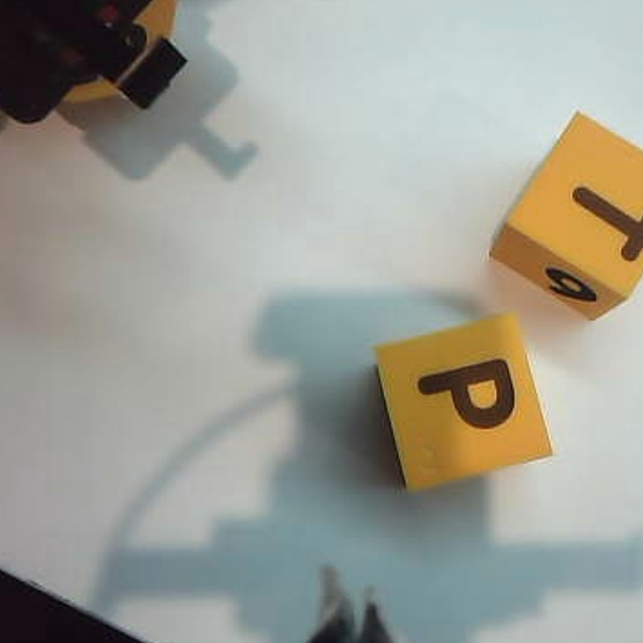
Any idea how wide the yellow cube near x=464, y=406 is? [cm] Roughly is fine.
5 centimeters
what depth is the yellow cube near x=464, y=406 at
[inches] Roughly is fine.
11 inches
